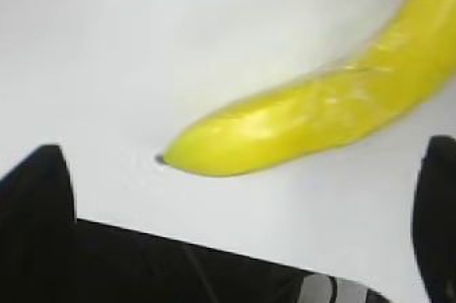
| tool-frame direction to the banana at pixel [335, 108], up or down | down |
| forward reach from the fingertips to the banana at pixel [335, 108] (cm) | 14.0 |
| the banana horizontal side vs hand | right |
